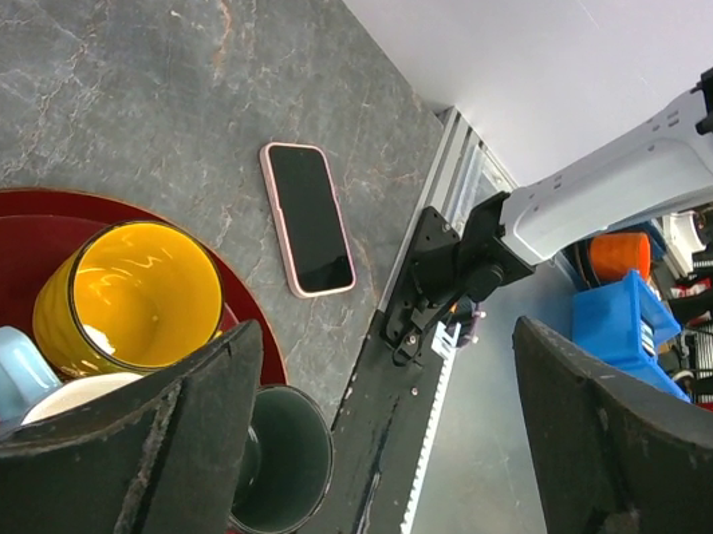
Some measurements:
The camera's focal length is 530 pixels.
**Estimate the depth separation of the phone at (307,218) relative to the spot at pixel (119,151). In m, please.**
My estimate is 0.100 m.

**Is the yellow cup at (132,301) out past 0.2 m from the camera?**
Yes

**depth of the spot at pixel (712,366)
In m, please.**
Approximately 3.436 m.

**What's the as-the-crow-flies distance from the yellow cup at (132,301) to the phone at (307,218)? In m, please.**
About 0.187 m, straight-line.

